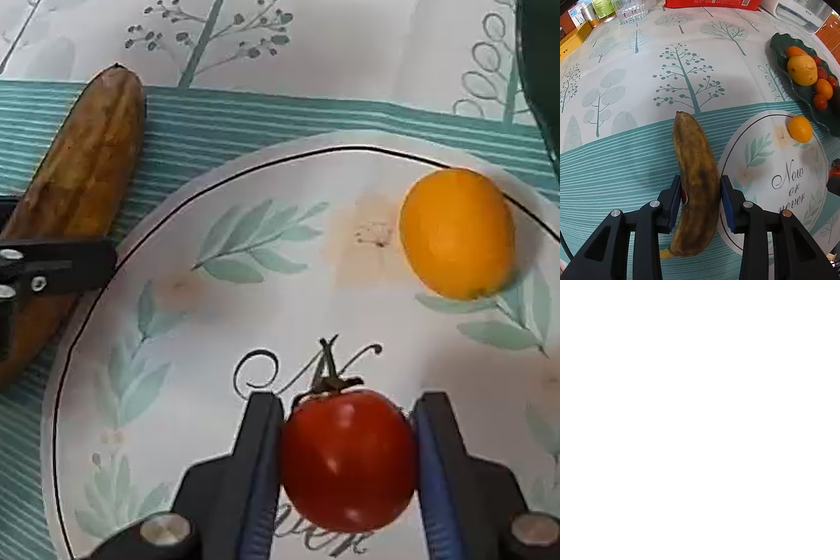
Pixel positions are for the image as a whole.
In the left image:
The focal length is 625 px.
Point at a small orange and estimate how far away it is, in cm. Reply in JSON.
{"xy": [459, 235], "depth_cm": 16.0}
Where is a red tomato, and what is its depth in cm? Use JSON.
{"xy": [348, 455], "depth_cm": 10.6}
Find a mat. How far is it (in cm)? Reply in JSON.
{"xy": [224, 280], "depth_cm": 20.4}
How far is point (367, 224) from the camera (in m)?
0.197
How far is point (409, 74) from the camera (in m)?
0.213
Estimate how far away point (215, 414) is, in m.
0.189
